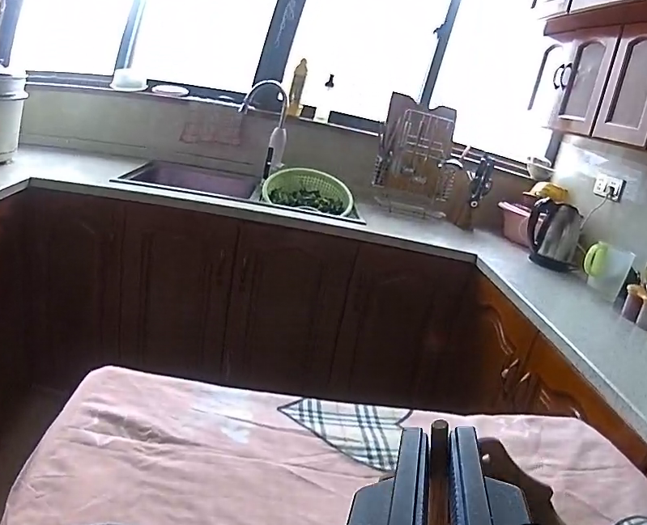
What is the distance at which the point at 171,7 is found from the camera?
189.7cm

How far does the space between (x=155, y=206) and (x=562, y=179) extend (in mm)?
1602

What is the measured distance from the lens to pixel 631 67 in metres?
1.317

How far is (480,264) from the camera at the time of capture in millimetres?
1534

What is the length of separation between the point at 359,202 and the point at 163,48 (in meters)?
1.095

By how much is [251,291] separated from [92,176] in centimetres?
65.3

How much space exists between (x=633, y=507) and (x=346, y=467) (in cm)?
39.2

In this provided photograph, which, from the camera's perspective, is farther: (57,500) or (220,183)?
(220,183)

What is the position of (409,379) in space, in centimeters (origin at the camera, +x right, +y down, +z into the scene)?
(28.6, 39.8, 165.7)

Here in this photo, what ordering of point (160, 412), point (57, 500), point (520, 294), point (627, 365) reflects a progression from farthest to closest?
point (520, 294), point (627, 365), point (160, 412), point (57, 500)

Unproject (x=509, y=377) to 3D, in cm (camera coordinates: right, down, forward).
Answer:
(49.2, 30.6, 125.3)

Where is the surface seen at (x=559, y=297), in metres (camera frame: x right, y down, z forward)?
(0.665, 0.092, 1.317)

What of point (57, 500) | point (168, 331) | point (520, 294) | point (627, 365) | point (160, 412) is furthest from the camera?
point (168, 331)

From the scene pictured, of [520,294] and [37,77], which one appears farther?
[37,77]

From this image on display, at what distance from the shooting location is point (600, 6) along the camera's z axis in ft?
4.482

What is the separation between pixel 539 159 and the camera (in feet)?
6.583

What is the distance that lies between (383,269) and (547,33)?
1342 millimetres

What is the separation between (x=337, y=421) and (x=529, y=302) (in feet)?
2.517

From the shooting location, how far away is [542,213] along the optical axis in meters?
1.661

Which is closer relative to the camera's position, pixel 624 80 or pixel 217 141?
pixel 624 80

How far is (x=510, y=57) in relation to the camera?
2041mm

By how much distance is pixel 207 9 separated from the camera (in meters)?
1.909

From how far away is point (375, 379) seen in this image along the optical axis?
1655mm
